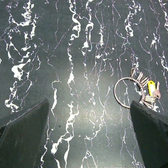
Is the yellow key at 151,88 positioned less than 20 cm from the arm's fingertips?
A) Yes B) No
B
